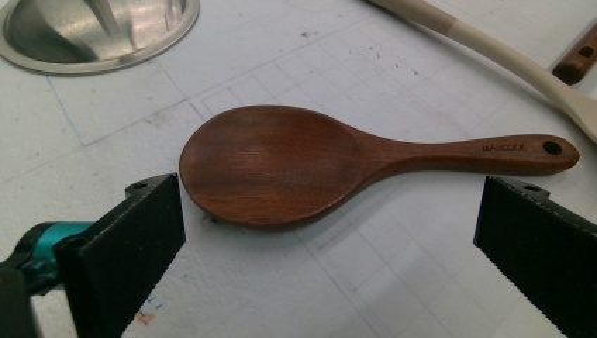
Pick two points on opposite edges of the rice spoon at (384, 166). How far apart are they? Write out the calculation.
Real size ≈ 20.9 cm
Endpoints: (179, 166), (572, 166)
Size in pixels = 572 - 179 = 393 px
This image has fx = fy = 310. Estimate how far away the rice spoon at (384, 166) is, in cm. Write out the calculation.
Distance = focal length × real size / size in pixels = 310 × 20.9 / 393 = 16.5 cm
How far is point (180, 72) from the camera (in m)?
0.208
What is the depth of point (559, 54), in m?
0.240
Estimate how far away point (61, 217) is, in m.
0.147
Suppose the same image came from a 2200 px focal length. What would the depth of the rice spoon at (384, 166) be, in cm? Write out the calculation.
Distance = focal length × real size / size in pixels = 2200 × 20.9 / 393 = 117.0 cm
